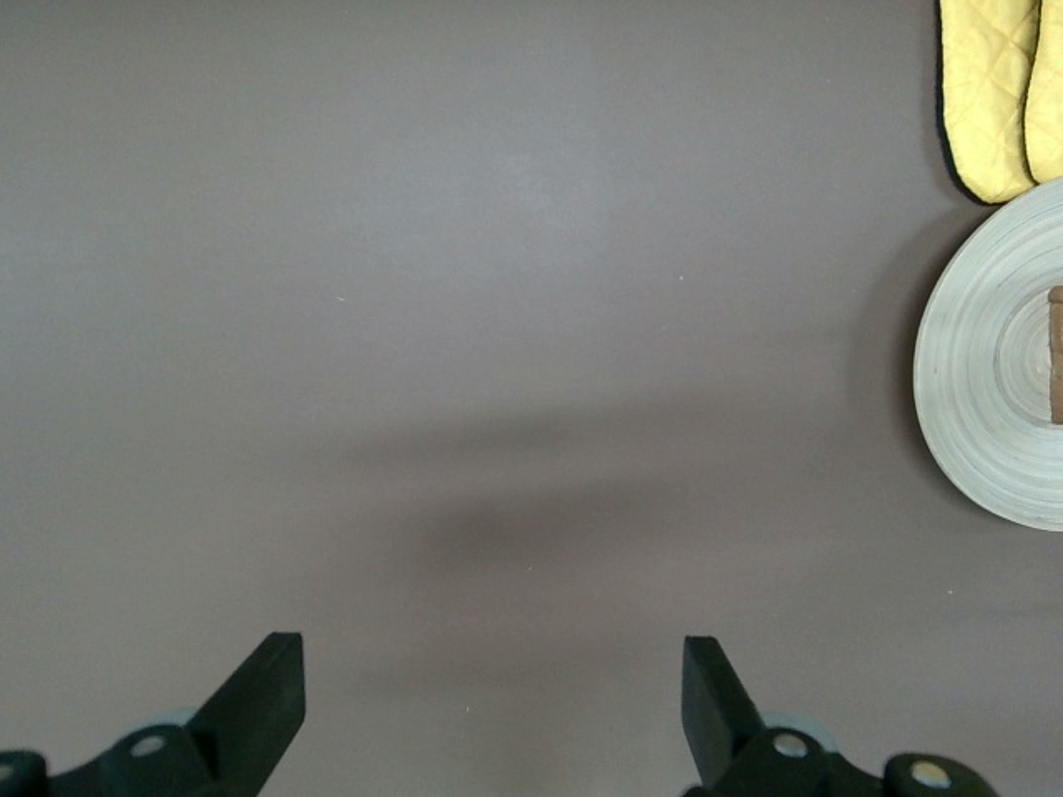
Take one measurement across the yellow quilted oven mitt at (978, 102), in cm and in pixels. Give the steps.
Actual size ≈ 6.0 cm
Edges: (942, 102), (1023, 102)
Size in the image = 1023 - 942 = 81 px
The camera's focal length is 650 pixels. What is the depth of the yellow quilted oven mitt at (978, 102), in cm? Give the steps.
Distance = focal length · actual size / size in the image = 650 · 6.0 / 81 = 48.1 cm
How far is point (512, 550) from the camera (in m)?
0.566
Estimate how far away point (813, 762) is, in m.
0.099
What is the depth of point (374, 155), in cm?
50.9
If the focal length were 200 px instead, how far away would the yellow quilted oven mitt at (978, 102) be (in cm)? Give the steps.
Distance = focal length · actual size / size in the image = 200 · 6.0 / 81 = 14.8 cm
